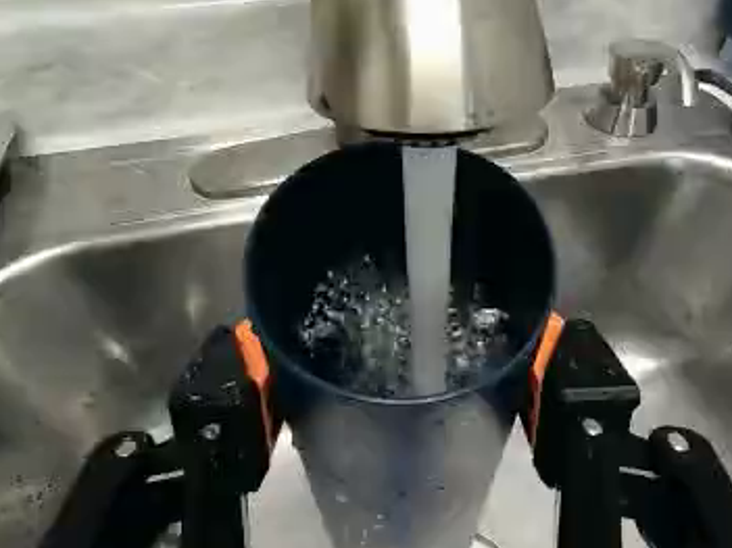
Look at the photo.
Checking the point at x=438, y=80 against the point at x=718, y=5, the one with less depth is the point at x=438, y=80.
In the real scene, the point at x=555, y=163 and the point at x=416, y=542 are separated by 26.3 centimetres, point to point.
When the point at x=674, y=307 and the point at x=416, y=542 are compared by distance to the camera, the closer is the point at x=416, y=542.
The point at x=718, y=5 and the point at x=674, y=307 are 26.4 centimetres apart.
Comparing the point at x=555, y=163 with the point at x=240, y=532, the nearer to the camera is the point at x=240, y=532.
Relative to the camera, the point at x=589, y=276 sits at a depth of 40.6 centimetres.
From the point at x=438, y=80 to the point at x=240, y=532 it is 9.8 centimetres.
